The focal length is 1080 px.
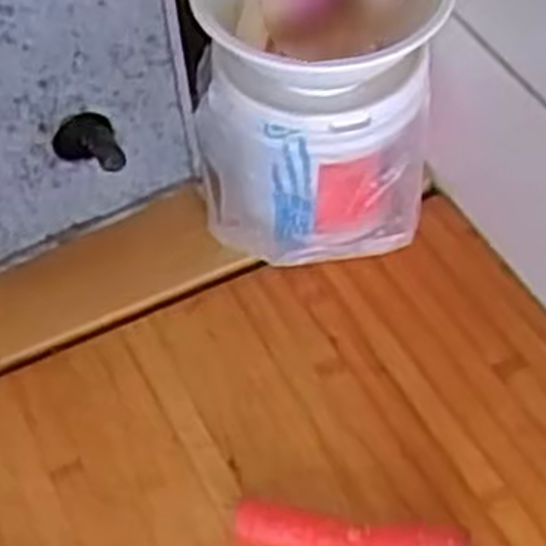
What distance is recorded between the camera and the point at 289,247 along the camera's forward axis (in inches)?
27.08

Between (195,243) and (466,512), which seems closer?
(466,512)

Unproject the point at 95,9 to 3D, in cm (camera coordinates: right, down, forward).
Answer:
(-9.3, -13.8, 56.7)

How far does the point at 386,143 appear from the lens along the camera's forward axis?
635 millimetres

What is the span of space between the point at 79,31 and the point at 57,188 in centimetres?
10.6

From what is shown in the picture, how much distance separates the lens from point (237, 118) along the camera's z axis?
626 mm

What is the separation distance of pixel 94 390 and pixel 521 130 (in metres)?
0.30

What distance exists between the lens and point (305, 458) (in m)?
0.61

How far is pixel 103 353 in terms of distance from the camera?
0.66 metres

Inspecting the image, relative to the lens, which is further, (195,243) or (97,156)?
(195,243)

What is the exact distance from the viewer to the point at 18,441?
0.62 m

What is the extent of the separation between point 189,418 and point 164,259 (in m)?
0.11

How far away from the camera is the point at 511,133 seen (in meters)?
0.67

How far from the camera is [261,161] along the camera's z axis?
0.65m

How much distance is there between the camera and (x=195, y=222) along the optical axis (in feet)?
2.28

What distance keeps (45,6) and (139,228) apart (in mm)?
176

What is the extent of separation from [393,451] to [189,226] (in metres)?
0.20

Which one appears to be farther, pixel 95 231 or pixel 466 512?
pixel 95 231

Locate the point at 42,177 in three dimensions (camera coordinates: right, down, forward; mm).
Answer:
(-135, -56, 630)

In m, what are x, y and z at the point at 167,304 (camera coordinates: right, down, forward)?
(-0.067, 0.020, 0.684)

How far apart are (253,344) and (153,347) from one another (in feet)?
0.20
